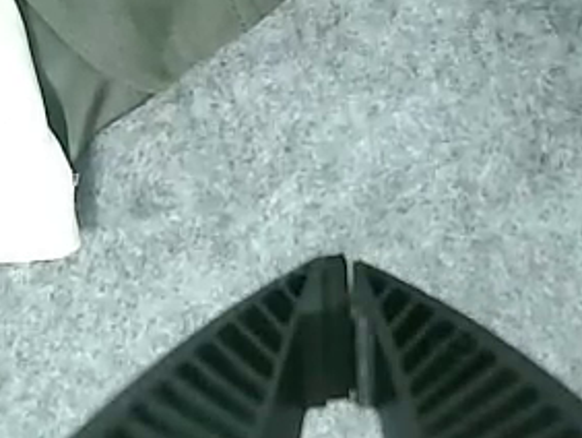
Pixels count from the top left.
Input: Less than 20 inches from the camera: is that where the surface at (498, 244) is? Write 1 for yes and 0 for no.
Output: 1
Input: Can you tell if the surface at (506, 94) is more than 4 inches away from the camera? Write 1 for yes and 0 for no.
Output: 1
Input: If I'm looking through this camera, how far away is the surface at (155, 343)?
Output: About 9.8 inches.
Input: Please tell me the depth of the surface at (244, 67) as seen from the camera.
Output: About 8.8 inches.
Input: From where this photo was taken, how far away is the surface at (275, 178)?
Output: About 9.1 inches.
Input: Please report the distance between the lens and the surface at (519, 180).
Output: About 8.7 inches.
